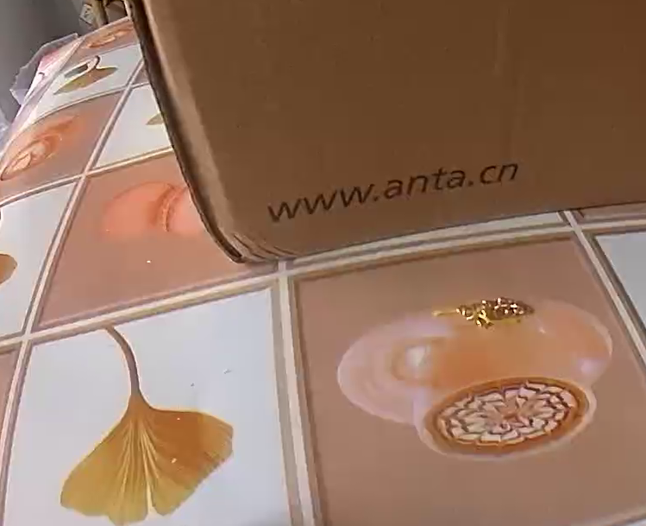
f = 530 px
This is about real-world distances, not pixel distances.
Question: The spot at pixel (x=578, y=165) and the spot at pixel (x=334, y=108): distance? Tell me briefly.
Answer: Best guess: 80 millimeters.

Question: Estimate the real-world distance between the spot at pixel (x=113, y=164) and the spot at pixel (x=235, y=194). Answer in a sentence.
Answer: It comes to 124 millimeters.

Question: Estimate depth: the spot at pixel (x=334, y=108). Answer in a sentence.
Answer: I'd estimate 133 millimeters.

